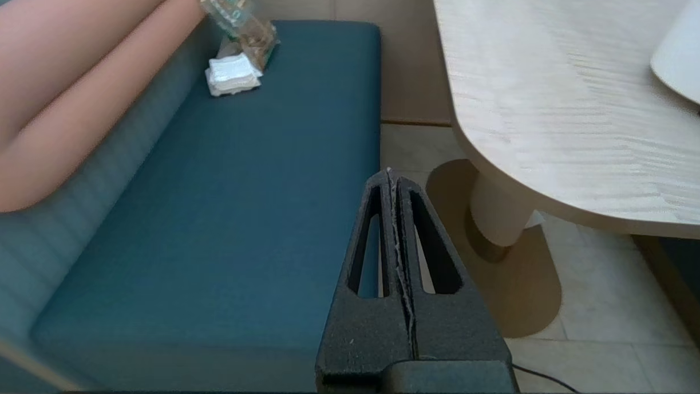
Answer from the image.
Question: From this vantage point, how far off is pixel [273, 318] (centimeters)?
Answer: 60.0 cm.

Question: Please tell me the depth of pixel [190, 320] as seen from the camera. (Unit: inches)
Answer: 23.6 in.

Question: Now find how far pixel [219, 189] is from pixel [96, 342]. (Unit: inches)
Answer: 13.7 in.

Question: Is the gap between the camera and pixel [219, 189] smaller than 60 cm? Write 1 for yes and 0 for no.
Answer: 0

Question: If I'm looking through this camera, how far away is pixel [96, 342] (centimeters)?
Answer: 60.9 cm.

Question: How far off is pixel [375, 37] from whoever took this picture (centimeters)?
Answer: 140.2 cm.

